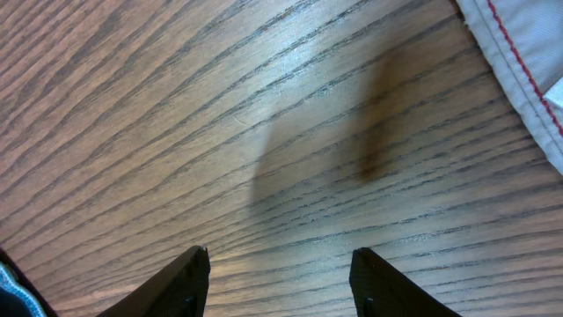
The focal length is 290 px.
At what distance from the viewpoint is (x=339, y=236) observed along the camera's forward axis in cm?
12.6

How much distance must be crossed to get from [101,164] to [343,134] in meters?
0.12

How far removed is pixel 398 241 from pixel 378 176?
1.23 inches

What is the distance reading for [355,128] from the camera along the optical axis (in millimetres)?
109

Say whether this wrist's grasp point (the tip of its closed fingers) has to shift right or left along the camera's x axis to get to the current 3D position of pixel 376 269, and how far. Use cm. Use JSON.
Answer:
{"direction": "right", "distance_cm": 2.6}

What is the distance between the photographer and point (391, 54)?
0.319 ft

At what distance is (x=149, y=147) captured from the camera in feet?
0.44

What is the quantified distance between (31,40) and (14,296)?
0.18 meters

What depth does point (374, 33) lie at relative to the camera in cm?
9.6

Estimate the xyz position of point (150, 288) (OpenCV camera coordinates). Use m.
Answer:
(-0.029, 0.030, 0.064)

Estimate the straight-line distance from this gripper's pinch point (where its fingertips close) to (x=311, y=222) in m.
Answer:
0.04

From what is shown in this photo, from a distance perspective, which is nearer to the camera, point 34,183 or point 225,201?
point 225,201

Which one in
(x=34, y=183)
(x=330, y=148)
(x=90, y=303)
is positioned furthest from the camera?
(x=90, y=303)

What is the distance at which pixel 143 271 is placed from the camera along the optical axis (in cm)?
16.4

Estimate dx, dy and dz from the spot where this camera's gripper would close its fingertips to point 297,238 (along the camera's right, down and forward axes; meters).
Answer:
(0.009, 0.002, 0.037)

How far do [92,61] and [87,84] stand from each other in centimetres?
1.1

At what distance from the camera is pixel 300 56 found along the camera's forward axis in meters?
0.10

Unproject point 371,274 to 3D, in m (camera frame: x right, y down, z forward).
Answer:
(0.024, 0.031, 0.075)

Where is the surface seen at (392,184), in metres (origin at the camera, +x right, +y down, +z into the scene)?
(0.045, 0.011, 0.113)

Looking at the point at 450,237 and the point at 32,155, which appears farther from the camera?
the point at 32,155

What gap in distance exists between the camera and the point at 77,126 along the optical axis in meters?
0.14

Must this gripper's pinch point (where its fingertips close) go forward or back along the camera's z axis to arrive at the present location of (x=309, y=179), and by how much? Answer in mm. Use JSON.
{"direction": "forward", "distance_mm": 26}

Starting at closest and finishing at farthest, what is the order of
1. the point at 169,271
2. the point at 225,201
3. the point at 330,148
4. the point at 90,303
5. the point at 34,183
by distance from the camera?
the point at 169,271
the point at 330,148
the point at 225,201
the point at 34,183
the point at 90,303

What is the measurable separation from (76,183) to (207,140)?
85mm

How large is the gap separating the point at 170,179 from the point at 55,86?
0.07m

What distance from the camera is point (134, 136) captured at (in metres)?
0.13

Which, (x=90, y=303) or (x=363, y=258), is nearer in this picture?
(x=363, y=258)
